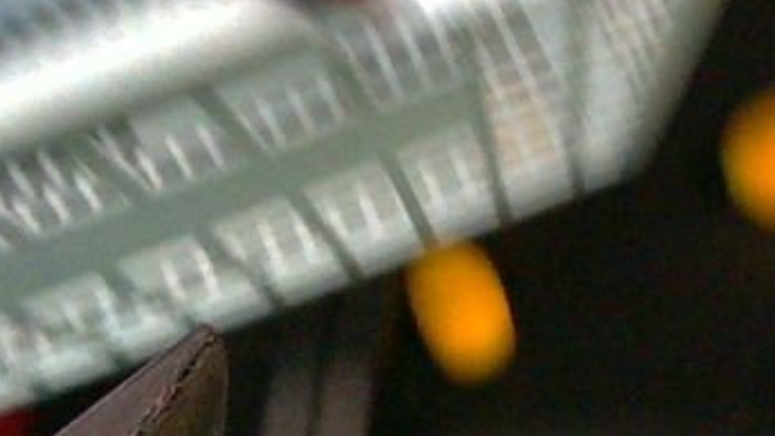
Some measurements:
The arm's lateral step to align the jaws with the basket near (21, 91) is 10.4 cm to the left.
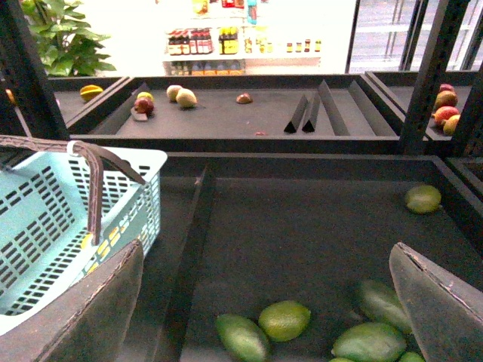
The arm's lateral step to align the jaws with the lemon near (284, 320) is 5.6 cm to the right.
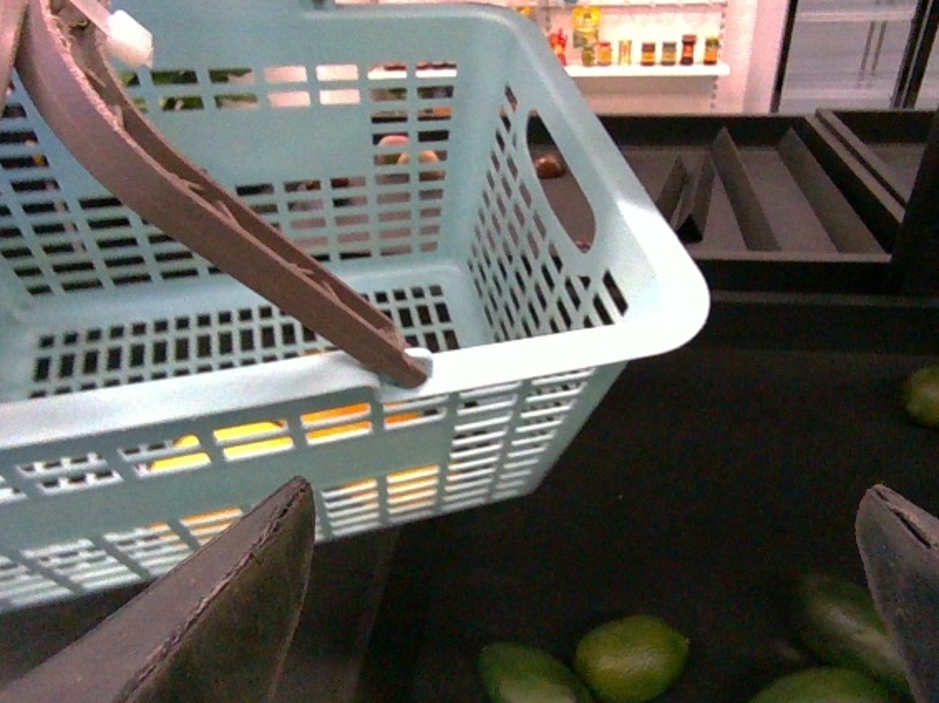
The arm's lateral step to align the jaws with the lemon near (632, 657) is 6.1 cm to the right.
